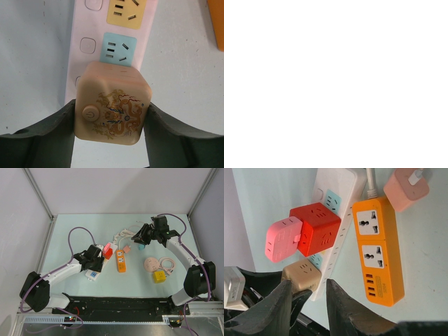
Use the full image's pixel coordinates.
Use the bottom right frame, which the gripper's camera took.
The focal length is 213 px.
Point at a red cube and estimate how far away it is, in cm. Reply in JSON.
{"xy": [316, 228], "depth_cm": 30.7}
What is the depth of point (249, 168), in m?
0.583
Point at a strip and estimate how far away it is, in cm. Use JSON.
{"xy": [346, 176], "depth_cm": 30.1}
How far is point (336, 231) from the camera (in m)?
0.346
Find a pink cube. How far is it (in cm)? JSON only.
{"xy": [282, 239], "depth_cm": 30.0}
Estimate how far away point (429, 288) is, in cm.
29.0
